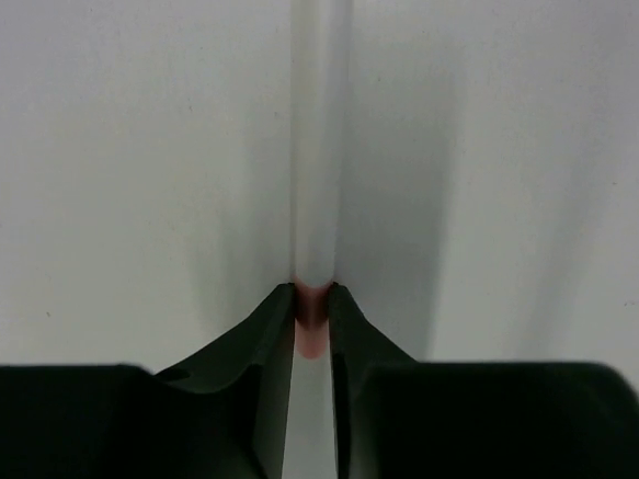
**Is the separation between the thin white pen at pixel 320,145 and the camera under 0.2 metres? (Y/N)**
Y

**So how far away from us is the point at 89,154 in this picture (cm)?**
13.4 centimetres.

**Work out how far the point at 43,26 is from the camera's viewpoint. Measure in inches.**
Looks like 4.7 inches.

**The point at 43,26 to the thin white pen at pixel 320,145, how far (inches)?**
Best guess: 3.3 inches.

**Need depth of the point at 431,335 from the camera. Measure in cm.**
Close to 15.5 centimetres.

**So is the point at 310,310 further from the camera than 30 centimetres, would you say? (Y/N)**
N

